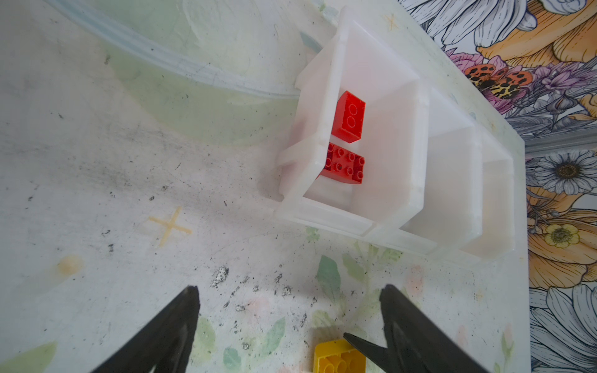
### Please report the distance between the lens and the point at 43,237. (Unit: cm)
It's about 14 centimetres away.

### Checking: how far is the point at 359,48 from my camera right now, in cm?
I'd estimate 21 centimetres.

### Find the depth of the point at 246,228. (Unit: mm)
Its depth is about 202 millimetres.

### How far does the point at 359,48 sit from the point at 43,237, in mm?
approx 291 millimetres

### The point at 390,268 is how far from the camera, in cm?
Its depth is about 29 centimetres.

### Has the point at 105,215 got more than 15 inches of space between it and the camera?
no

